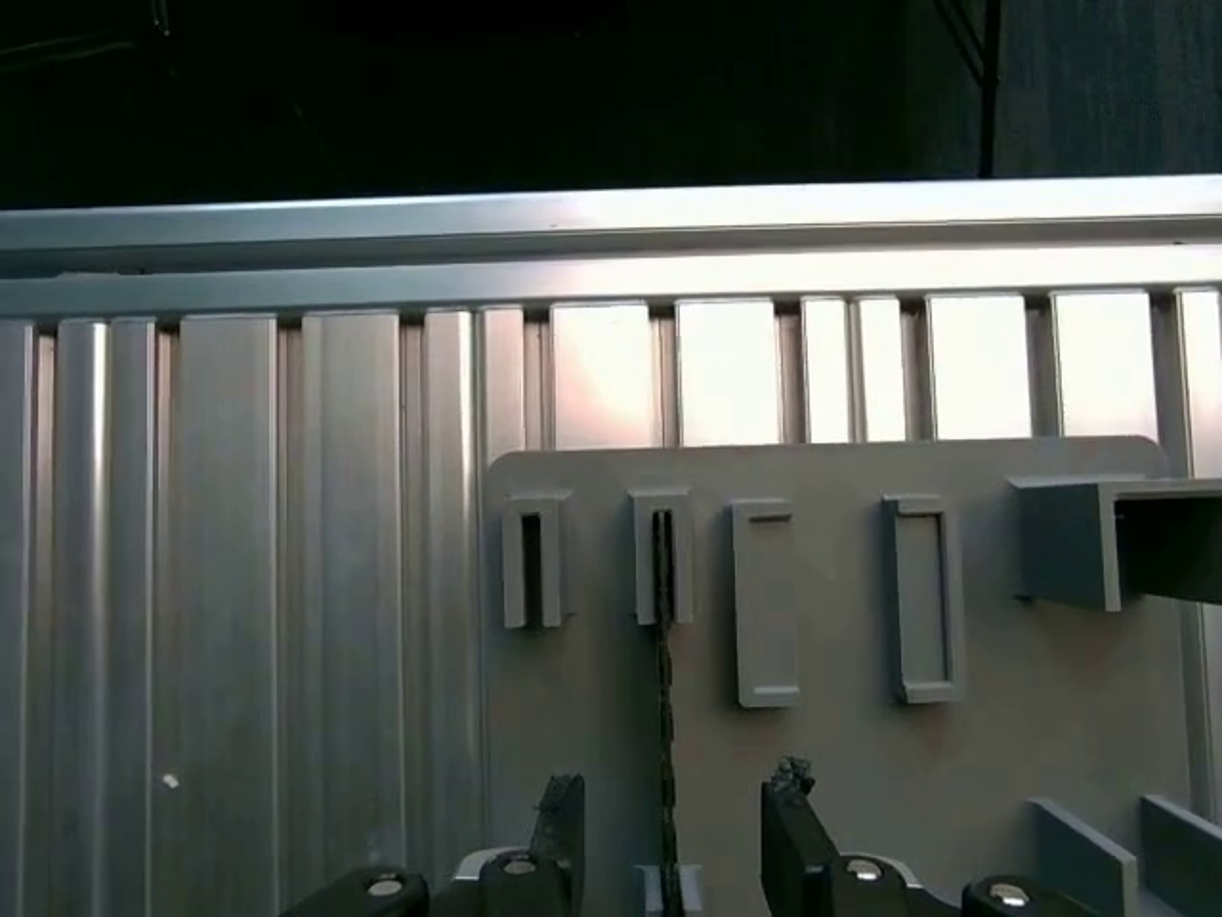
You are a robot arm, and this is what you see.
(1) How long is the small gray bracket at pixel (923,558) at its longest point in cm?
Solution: 5.9cm
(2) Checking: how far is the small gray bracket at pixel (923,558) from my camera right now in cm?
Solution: 21.9cm
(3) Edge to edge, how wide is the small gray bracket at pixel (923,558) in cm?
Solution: 1.9cm
